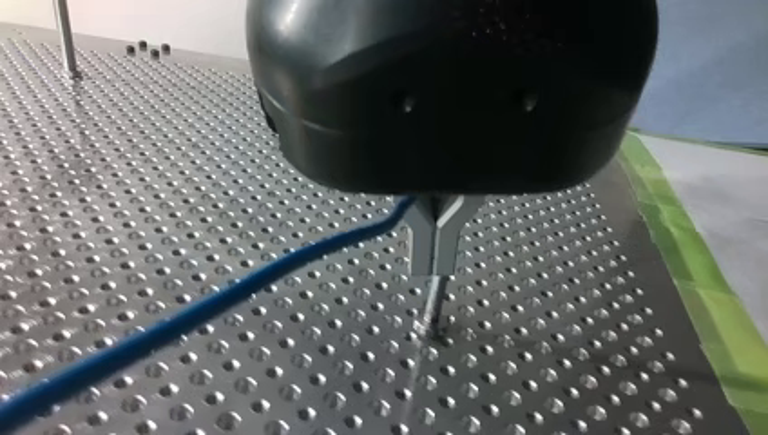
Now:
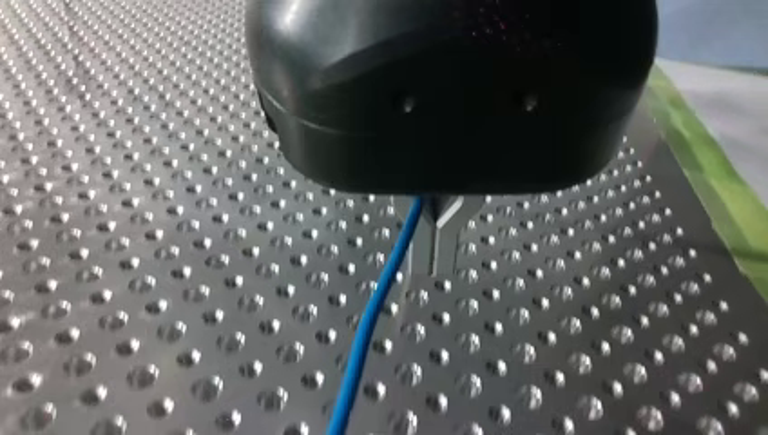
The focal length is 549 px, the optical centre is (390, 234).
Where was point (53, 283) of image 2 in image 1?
out of view
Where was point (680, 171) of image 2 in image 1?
[670, 281]
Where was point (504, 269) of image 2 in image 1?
[506, 414]
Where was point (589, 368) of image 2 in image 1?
out of view
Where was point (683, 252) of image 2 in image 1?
[676, 383]
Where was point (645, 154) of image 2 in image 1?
[636, 262]
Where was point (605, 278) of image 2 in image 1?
[603, 420]
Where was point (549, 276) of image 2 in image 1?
[549, 421]
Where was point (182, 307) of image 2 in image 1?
out of view
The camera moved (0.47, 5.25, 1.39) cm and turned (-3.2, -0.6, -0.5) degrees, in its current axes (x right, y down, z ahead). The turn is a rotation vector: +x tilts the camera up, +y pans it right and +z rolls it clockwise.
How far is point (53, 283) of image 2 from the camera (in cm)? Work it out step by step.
Same point in image 1: out of view, so can't triangulate
Depth by eye ≈ 19.7 cm
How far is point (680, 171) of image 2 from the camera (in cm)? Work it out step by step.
Same point in image 1: (670, 281)
Lens distortion: small
With the camera's turn undone = (670, 281) rotated by (3.2, 0.6, 0.5) degrees = (676, 253)
Disparity in y = 253 - 171 = 82 px
Pixels from centre = 253 - 234 = 19 px
Depth = (focal length × move down - pixels from centre × move ahead) / disparity = (549 × 5.25 - 19 × 1.39) / 82 = (2882.25 - 26.41) / 82 = 2855.84 / 82 = 34.8 cm
